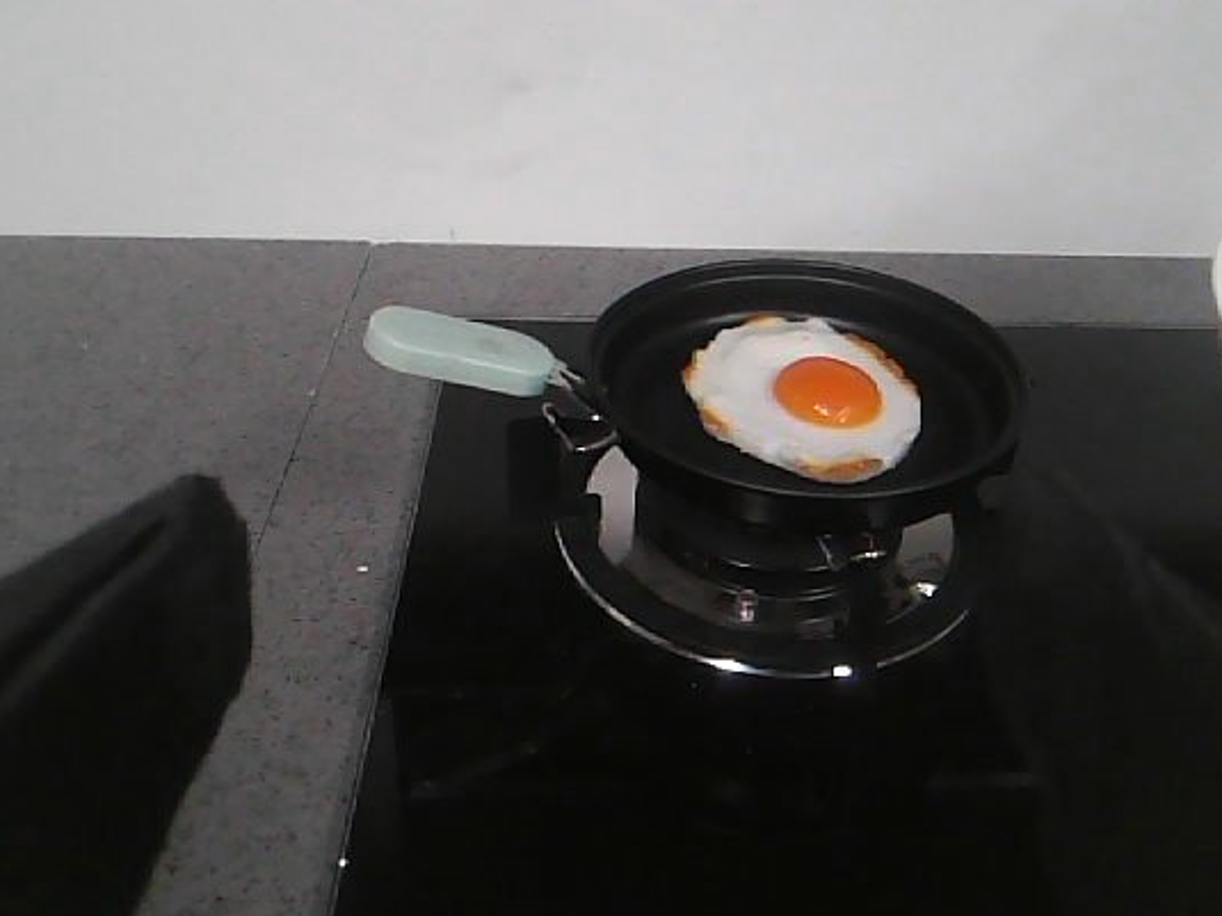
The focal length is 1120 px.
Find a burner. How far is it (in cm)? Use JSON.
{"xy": [736, 597], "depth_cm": 41.6}
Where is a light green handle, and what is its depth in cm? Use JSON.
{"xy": [412, 341], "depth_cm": 37.4}
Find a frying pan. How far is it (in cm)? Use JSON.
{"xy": [965, 375], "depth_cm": 44.8}
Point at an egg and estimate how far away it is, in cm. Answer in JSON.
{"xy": [802, 394], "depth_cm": 42.3}
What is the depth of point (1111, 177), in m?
0.700
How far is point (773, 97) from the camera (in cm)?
66.2
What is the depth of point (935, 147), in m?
0.683
